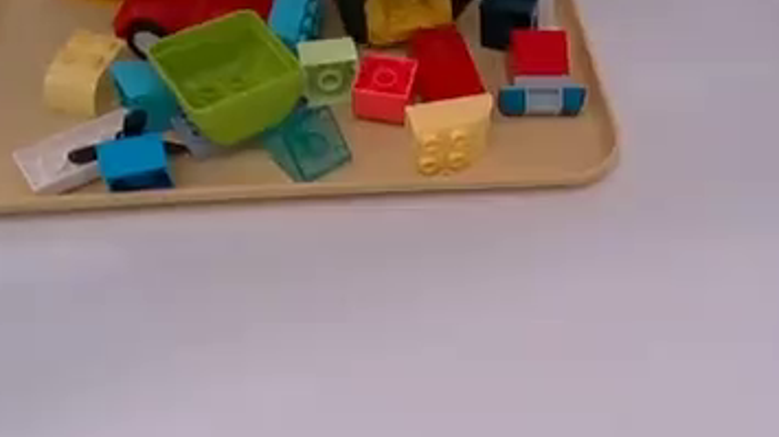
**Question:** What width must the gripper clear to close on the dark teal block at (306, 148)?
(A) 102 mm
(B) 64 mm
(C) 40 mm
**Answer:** (C)

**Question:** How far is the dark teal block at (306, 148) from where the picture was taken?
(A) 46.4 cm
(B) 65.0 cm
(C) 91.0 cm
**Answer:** (A)

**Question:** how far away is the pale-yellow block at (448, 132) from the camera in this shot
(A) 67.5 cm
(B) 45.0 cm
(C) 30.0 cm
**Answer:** (B)

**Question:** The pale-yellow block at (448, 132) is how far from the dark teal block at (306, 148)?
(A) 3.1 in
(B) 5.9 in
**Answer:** (A)

